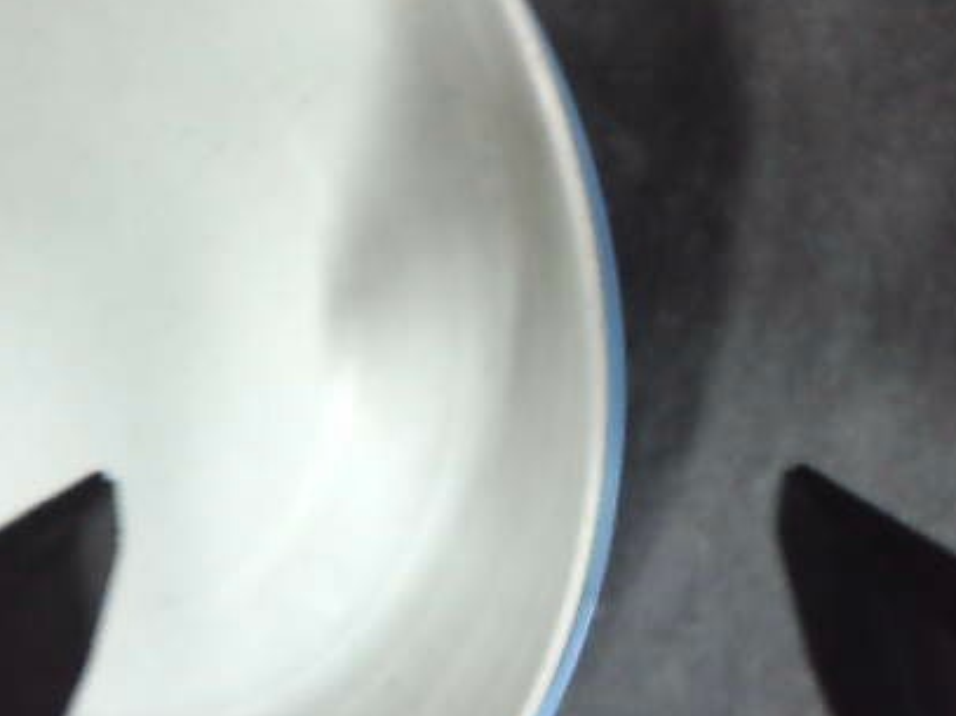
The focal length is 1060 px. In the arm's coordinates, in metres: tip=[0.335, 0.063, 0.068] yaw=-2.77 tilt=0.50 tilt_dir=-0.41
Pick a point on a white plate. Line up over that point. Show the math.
White plate: at (132, 137)
Going straight down, the gripper lands at: (521, 457)
Offset right in the image: about -0.069 m
Offset up in the image: about 0.045 m
Image right, in the arm's axes = (cos(yaw), sin(yaw)) = (cos(-2.77), sin(-2.77)) = (-0.932, -0.363)
Image up, in the arm's axes = (-sin(yaw), cos(yaw)) = (0.363, -0.932)
Move = offset right * image right + offset up * image up = -0.069 * (-0.932, -0.363) + 0.045 * (0.363, -0.932) = (0.081, -0.017) m
Target = tip + move = (0.335, 0.063) + (0.081, -0.017) = (0.416, 0.046) m
Length of the move = sqrt(0.081^2 + (-0.017)^2) = 0.083 m
Lined up before moving (within 0.02 m)? 0.083 >= 0.02, so no
